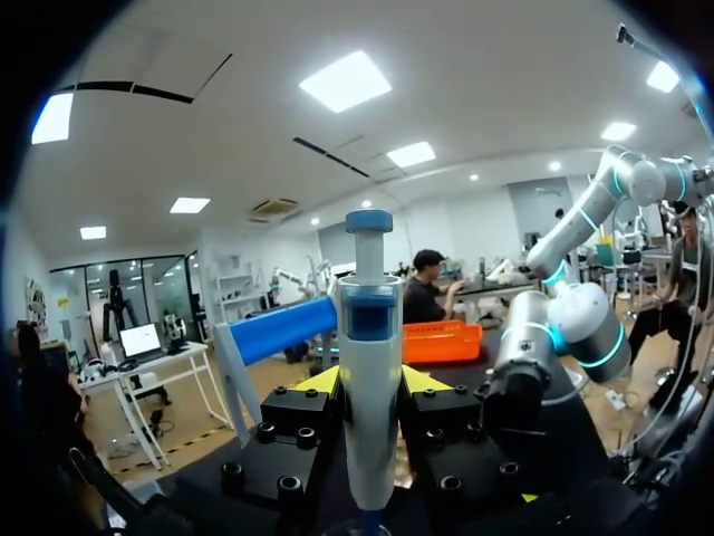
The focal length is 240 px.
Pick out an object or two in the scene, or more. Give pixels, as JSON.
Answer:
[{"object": "upright pipette", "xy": [370, 370]}]

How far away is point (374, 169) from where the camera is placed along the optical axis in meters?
3.45

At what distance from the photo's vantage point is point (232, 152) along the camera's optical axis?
207.6 cm

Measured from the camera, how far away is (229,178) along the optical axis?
258.8 cm

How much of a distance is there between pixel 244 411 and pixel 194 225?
3.85 meters

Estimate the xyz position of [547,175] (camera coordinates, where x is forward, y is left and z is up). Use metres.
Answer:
(3.892, -4.085, 2.370)

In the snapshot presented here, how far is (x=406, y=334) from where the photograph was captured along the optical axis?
0.85m

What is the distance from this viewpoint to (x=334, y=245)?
21.140 feet

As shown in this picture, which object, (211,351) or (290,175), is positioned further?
(211,351)

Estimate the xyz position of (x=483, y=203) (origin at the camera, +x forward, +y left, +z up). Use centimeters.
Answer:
(482.3, -265.5, 174.6)

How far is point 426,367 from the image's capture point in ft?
2.12

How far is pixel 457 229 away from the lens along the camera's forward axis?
201.67 inches

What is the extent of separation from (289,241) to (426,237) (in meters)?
3.50

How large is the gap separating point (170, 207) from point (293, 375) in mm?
3206

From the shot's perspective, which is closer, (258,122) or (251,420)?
(251,420)

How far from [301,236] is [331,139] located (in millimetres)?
4256

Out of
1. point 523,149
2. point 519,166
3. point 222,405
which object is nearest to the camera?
point 222,405

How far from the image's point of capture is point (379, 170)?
3.55 m
